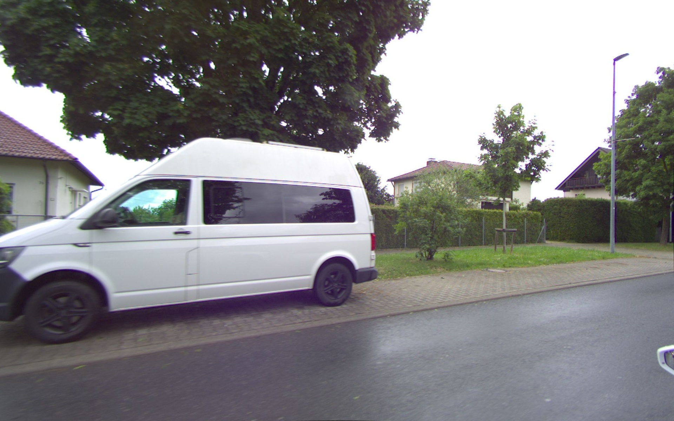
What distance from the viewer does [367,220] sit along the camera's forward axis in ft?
19.3

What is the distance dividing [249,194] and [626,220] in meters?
31.3

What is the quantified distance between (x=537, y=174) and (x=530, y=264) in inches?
198

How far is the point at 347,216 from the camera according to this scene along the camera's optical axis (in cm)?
564

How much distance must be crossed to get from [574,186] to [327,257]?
4988cm

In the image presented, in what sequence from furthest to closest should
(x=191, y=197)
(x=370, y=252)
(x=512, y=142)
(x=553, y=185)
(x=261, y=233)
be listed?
1. (x=553, y=185)
2. (x=512, y=142)
3. (x=370, y=252)
4. (x=261, y=233)
5. (x=191, y=197)

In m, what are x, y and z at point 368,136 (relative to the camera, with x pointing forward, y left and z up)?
(9.97, -0.83, 2.13)

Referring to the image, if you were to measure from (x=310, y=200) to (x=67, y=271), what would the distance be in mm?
3133

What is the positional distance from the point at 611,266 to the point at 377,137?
27.1 ft

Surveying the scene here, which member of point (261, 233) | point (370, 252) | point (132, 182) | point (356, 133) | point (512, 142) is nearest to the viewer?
point (132, 182)

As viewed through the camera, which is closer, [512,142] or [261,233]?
[261,233]

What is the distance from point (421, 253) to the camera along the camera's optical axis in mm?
11424

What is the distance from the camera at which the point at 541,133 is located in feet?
45.9

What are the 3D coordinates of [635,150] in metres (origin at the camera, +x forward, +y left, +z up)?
(21.14, -18.12, 3.68)

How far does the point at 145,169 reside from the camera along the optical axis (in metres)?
4.28

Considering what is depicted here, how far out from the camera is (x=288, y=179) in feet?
17.1

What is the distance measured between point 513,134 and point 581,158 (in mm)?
38145

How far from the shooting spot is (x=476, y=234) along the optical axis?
19560 mm

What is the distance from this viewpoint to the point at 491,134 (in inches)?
585

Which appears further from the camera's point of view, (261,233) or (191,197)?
(261,233)

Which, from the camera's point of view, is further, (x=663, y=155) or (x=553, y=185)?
(x=553, y=185)

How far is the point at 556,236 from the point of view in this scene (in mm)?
23969

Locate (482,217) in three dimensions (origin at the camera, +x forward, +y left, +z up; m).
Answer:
(19.77, -8.16, -0.25)
